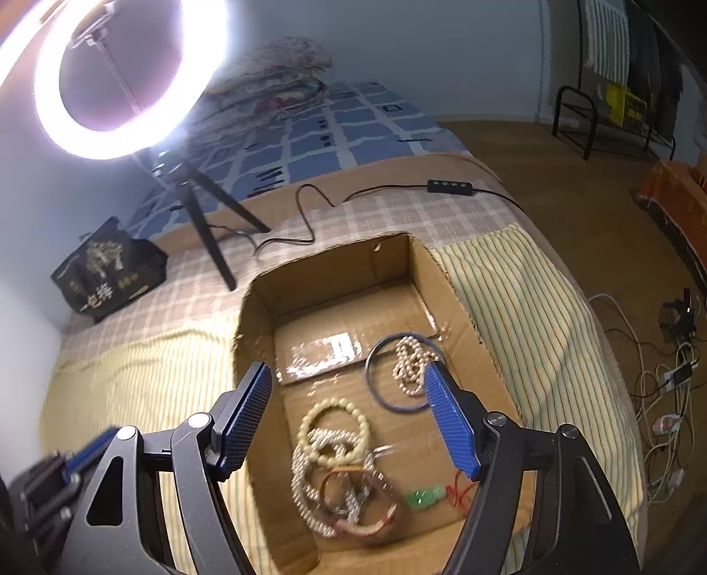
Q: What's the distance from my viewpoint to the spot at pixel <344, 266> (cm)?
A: 26.2 cm.
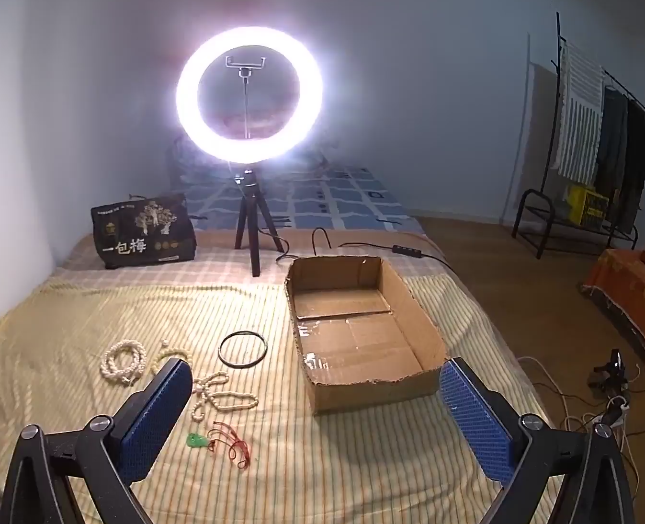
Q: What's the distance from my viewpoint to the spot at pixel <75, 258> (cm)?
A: 57.2 cm.
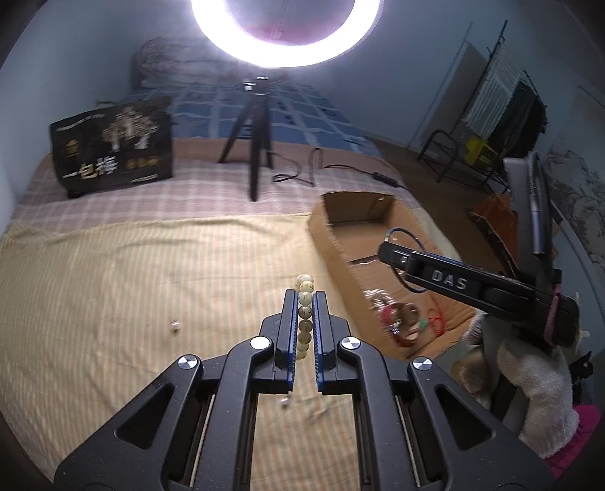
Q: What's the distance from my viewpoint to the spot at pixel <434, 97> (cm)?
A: 156.7 cm.
